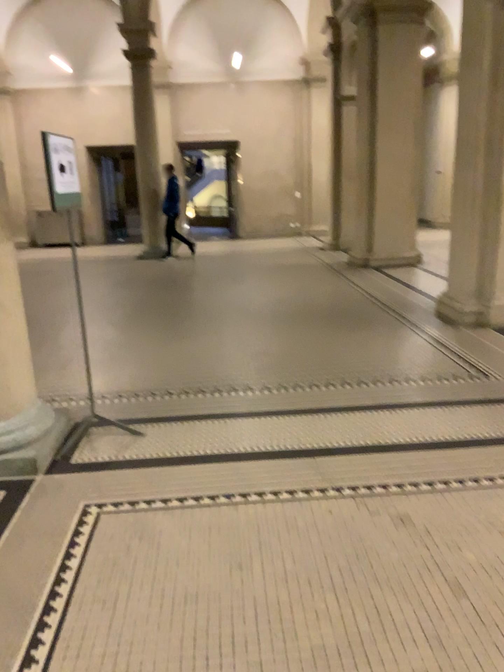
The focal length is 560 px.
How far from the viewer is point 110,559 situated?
7.91 ft

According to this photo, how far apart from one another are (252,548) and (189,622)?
48 cm

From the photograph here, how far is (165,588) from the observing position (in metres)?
2.22

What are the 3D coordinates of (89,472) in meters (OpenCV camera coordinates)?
(-0.90, 0.81, 3.14)

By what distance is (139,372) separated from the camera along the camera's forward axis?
4773 millimetres

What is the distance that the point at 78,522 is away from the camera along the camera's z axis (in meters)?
2.69

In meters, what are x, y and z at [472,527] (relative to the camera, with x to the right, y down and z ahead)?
(1.01, 0.90, 2.55)

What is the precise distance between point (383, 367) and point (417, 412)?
951 mm

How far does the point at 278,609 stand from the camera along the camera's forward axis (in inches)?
82.4

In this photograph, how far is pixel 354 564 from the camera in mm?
2322

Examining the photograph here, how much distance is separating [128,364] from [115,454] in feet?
5.53

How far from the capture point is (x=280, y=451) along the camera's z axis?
3.36 m

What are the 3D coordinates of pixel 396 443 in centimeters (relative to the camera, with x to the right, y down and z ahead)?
(88, 70, 339)

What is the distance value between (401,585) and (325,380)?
2406 mm

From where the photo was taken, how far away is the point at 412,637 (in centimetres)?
194

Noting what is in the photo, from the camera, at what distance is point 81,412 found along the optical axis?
3988mm

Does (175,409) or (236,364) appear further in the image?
(236,364)

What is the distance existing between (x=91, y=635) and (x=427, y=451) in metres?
2.10

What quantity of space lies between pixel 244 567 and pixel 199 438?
1310 millimetres

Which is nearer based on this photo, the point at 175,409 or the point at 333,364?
the point at 175,409
